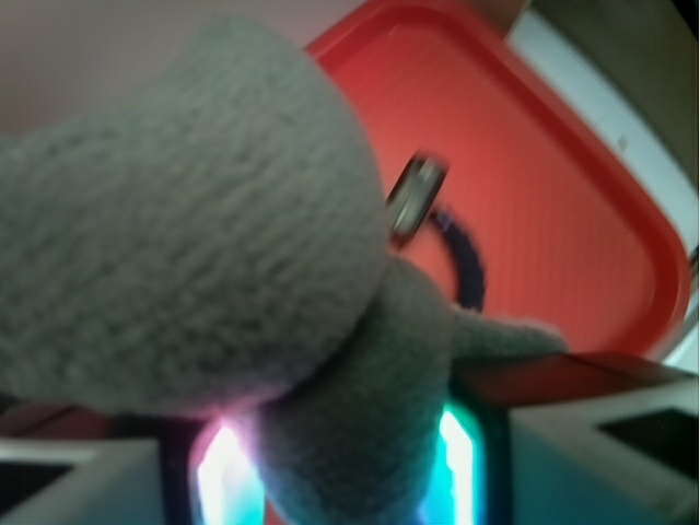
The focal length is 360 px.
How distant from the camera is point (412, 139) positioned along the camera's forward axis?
0.795ft

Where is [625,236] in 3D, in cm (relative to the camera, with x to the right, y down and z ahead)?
(19.8, -2.1, 23.1)

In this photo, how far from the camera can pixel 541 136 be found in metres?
0.24

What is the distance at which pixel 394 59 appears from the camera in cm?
24.5

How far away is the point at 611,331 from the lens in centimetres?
22.9

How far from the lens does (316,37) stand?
236mm

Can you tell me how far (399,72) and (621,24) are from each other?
0.14 meters

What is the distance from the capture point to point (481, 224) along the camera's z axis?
0.24 metres

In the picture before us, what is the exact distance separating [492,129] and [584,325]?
0.14 m

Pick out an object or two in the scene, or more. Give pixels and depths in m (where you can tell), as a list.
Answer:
- red tray (569, 209): 0.234 m
- gray animal (187, 252)

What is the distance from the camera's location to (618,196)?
0.23 meters

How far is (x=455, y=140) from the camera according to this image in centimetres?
24.1

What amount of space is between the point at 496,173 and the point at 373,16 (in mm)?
134

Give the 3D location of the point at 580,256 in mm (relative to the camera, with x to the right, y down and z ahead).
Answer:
(165, -8, 232)

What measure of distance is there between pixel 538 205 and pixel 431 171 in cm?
8.9
